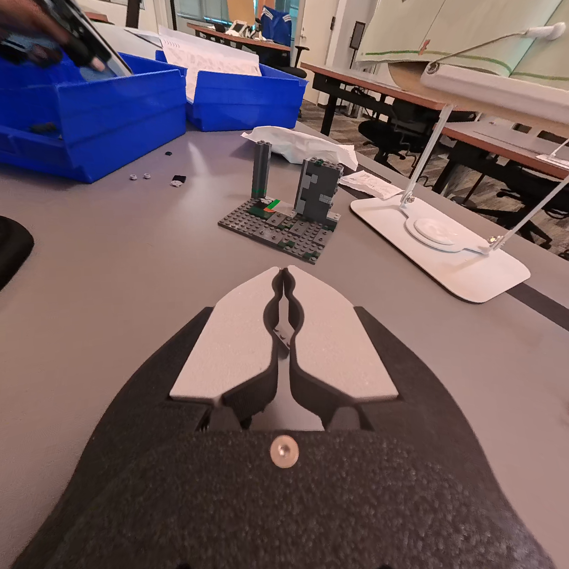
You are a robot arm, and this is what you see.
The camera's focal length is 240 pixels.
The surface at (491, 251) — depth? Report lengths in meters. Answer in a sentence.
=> The estimated depth of the surface at (491, 251) from the camera is 0.342 m.
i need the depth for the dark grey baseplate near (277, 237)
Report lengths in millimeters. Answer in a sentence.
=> The dark grey baseplate near (277, 237) has a depth from the camera of 280 mm.
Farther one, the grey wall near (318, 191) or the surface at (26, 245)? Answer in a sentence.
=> Out of the grey wall near (318, 191) and the surface at (26, 245), the one further from the camera is the grey wall near (318, 191).
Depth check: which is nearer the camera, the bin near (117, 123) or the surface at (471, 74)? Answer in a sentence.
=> Looking at the bin near (117, 123) and the surface at (471, 74), the camera sits closer to the surface at (471, 74).
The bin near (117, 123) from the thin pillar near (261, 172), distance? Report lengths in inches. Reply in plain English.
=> Straight-line distance, the bin near (117, 123) to the thin pillar near (261, 172): 7.9 in.
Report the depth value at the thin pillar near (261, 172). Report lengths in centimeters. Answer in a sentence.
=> The distance between the lens and the thin pillar near (261, 172) is 31.9 cm.
